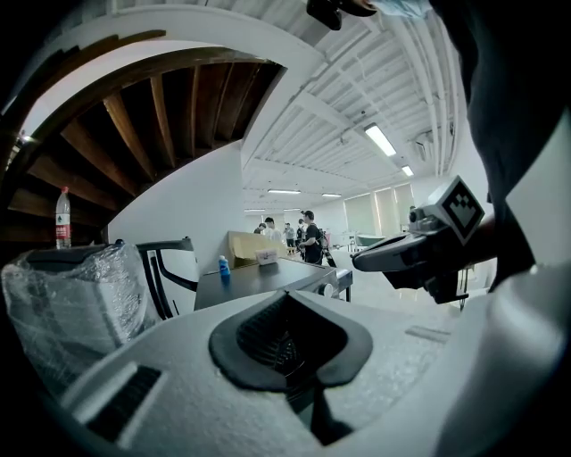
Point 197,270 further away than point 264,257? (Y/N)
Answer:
Y
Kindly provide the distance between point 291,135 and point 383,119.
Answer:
4.9 ft
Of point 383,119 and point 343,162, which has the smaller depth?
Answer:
Point 383,119
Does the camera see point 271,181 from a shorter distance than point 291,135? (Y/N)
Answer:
N
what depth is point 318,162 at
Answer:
10.2 ft
